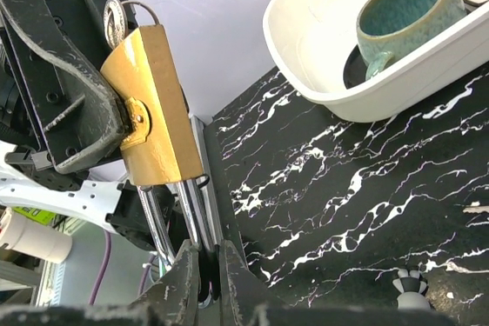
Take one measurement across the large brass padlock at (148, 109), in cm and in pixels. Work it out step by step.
Physical size ~ 4.9 cm
Edge pixels: (128, 36), (168, 183)
Size in the image = sqrt((168 - 128)**2 + (183 - 36)**2) = 152 px
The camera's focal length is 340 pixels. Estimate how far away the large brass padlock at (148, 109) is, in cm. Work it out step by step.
Depth = focal length * physical size / size in the image = 340 * 4.9 / 152 = 11.0 cm
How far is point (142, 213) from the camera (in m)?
0.446
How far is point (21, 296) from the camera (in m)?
2.397
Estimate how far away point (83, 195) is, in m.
0.462
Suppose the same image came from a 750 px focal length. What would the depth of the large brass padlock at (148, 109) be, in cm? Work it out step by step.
Depth = focal length * physical size / size in the image = 750 * 4.9 / 152 = 24.2 cm
